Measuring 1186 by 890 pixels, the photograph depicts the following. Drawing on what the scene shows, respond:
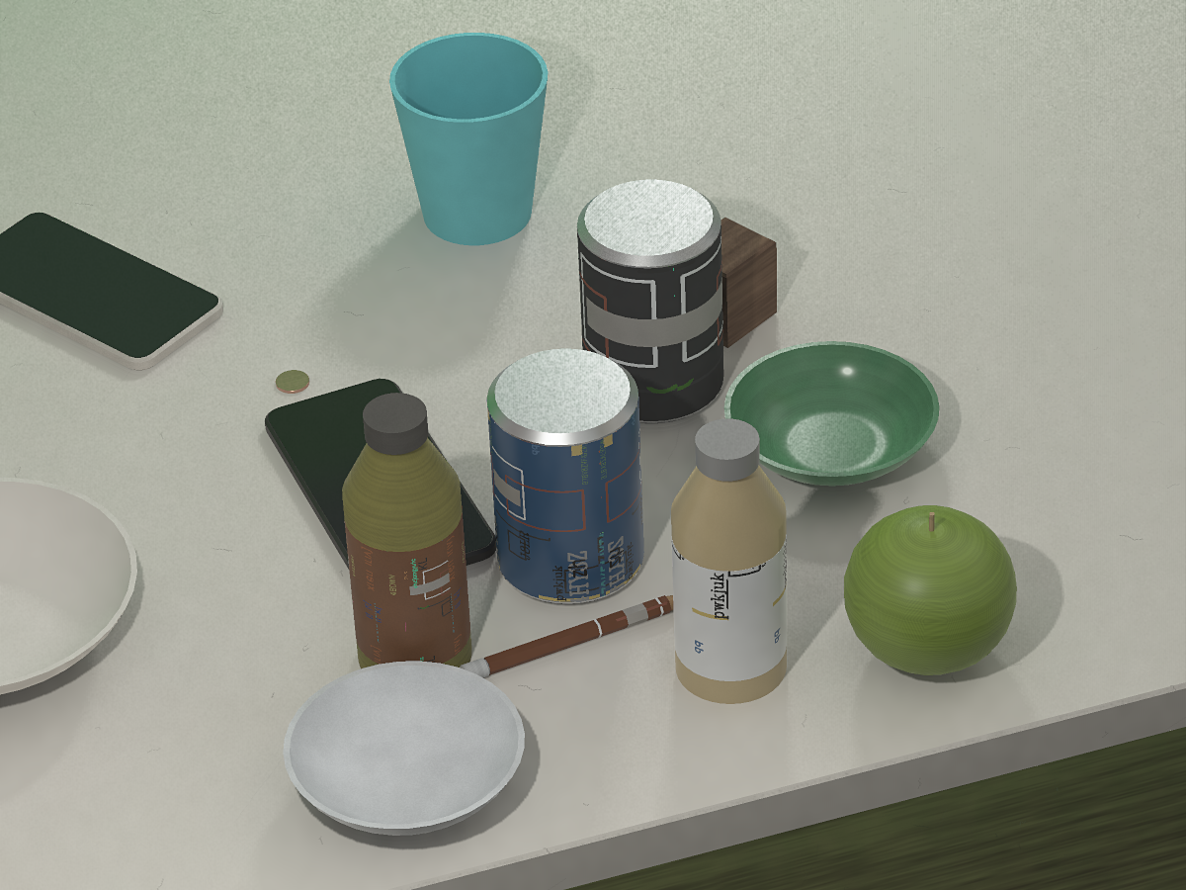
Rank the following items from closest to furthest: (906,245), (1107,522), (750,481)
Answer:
(750,481), (1107,522), (906,245)

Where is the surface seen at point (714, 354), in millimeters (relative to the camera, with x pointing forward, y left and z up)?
(2098, -63, 47)

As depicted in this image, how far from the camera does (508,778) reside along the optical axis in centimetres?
186.9

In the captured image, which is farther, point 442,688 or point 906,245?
point 906,245

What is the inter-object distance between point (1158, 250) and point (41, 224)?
0.621 meters

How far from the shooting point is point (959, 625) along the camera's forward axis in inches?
75.07

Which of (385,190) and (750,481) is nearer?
(750,481)

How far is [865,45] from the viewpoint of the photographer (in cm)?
237.5

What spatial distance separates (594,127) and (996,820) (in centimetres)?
94.1

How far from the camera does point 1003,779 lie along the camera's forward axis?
310.9 centimetres

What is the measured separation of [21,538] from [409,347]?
25.1cm

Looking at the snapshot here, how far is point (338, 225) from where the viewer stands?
225.4 centimetres

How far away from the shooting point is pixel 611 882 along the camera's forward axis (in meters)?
3.038

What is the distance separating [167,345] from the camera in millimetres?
2164

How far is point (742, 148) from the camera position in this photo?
2.298m

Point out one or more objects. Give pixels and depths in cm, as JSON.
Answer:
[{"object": "coin", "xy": [293, 382], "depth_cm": 214.4}]

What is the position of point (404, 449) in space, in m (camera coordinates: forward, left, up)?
(1.877, 0.088, -0.002)

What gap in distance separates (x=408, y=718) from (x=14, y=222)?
0.486 m
